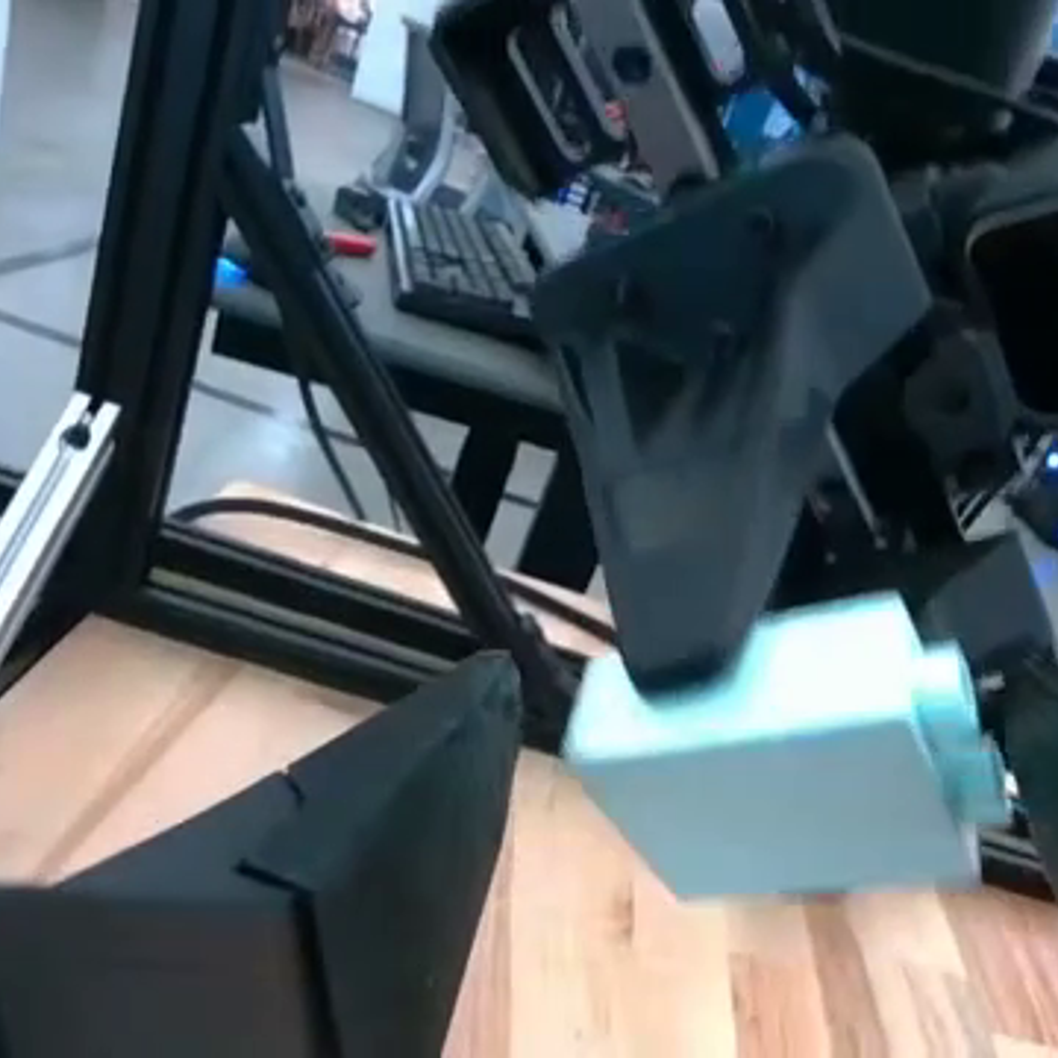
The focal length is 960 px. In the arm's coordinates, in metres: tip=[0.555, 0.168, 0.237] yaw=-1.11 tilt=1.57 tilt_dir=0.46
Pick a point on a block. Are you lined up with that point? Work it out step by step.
Block: at (783, 771)
Spot straight below the gripper: (769, 695)
Gap right in the image ≈ 0.001 m
Gap up in the image ≈ -0.012 m
Image right, in the arm's axes = (cos(yaw), sin(yaw)) = (cos(-1.11), sin(-1.11)) = (0.445, -0.896)
Image up, in the arm's axes = (-sin(yaw), cos(yaw)) = (0.896, 0.445)
Move = gap right × image right + gap up × image up = 0.001 × (0.445, -0.896) + (-0.012) × (0.896, 0.445) = (-0.010, -0.006) m
New position = tip + move = (0.555, 0.168) + (-0.010, -0.006) = (0.545, 0.162) m
Length of the move = √((-0.010)² + (-0.006)²) = 0.012 m
Lined up (within 0.02 m)? 0.012 < 0.02, so yes
